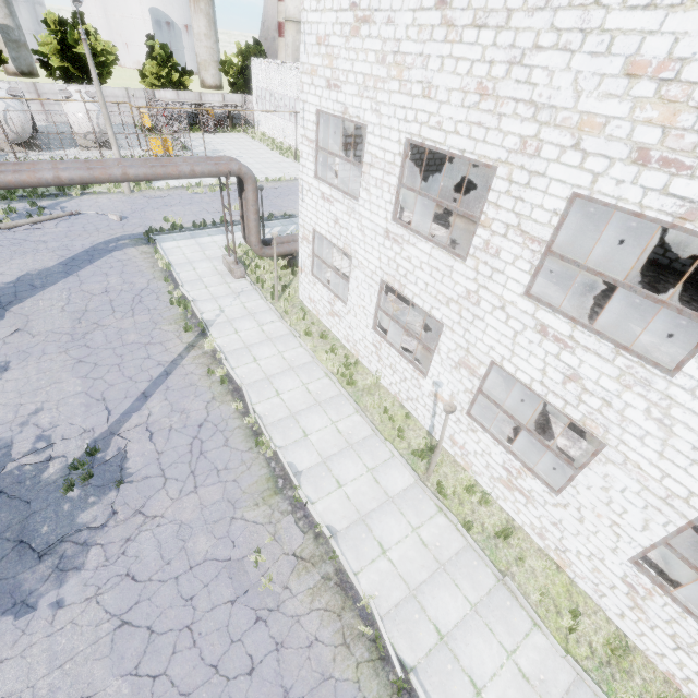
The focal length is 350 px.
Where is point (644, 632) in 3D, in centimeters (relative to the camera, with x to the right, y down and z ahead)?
(634, 608, 750)

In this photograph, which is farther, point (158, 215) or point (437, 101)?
point (158, 215)

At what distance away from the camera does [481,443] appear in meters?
9.84

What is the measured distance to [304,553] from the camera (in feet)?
27.8

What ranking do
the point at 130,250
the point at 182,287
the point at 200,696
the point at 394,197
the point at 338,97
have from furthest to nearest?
the point at 130,250 > the point at 182,287 > the point at 338,97 > the point at 394,197 > the point at 200,696

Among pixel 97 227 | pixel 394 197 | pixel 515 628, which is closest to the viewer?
pixel 515 628

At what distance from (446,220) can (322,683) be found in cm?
1422

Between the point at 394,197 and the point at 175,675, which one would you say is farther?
the point at 394,197

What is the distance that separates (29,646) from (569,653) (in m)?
11.0

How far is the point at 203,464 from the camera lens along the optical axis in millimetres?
9992

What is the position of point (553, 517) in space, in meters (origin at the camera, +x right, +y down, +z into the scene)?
(5.01, 4.13, 8.55)

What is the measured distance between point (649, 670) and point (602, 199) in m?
9.71

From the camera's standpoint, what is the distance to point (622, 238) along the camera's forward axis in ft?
43.9

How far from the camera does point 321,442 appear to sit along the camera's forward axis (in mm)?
10945

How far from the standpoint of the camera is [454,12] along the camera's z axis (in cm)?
692

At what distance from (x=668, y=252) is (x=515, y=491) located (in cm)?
1046

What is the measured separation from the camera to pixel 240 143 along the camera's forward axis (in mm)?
42125

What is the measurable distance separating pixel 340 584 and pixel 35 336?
14135 millimetres

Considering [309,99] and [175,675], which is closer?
[175,675]

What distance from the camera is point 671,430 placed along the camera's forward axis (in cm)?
600

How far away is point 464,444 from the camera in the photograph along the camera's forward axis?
10.4 meters

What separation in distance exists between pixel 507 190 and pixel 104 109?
89.3ft

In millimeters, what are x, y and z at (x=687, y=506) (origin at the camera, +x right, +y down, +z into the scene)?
(5951, 2769, 6133)
